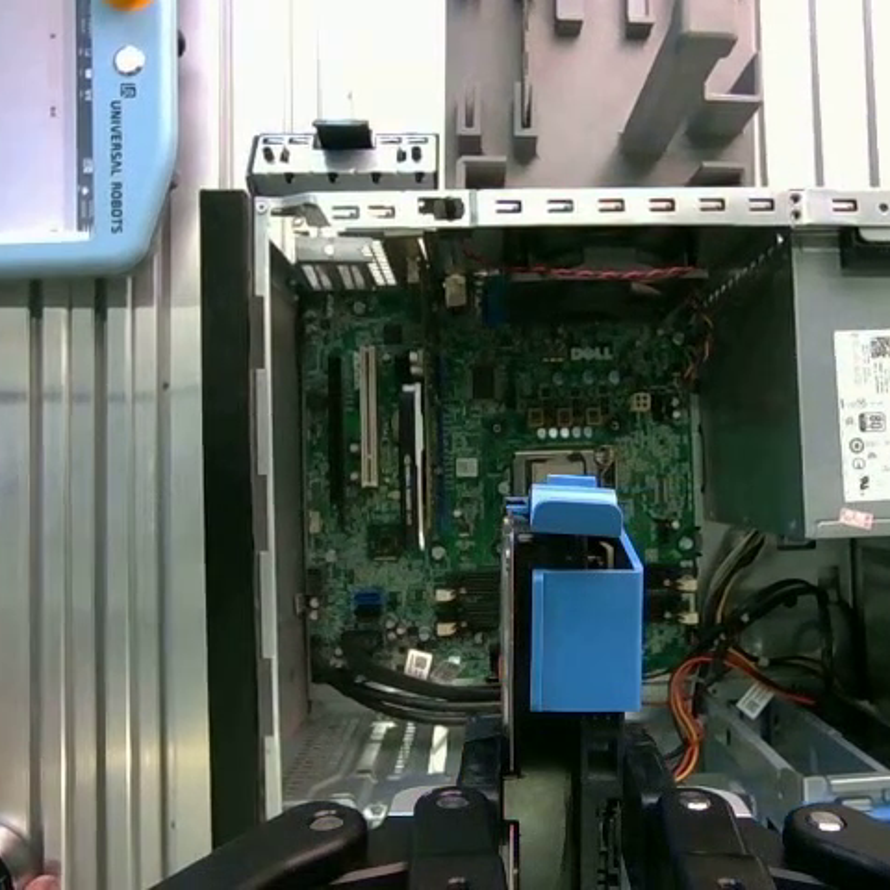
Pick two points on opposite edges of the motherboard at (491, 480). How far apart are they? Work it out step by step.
Real span ~ 24.3 cm
Opposite edges: (307, 485), (695, 475)
Span in pixels = sqrt((695 - 307)**2 + (485 - 475)**2) = 388 px
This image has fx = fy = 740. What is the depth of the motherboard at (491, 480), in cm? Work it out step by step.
Distance from the camera = focal length * real span / span in pixels = 740 * 24.3 / 388 = 46.3 cm
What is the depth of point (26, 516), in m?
0.457
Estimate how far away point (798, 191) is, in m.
0.318
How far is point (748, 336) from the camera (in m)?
0.390
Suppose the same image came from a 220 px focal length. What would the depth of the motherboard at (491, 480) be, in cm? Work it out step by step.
Distance from the camera = focal length * real span / span in pixels = 220 * 24.3 / 388 = 13.8 cm
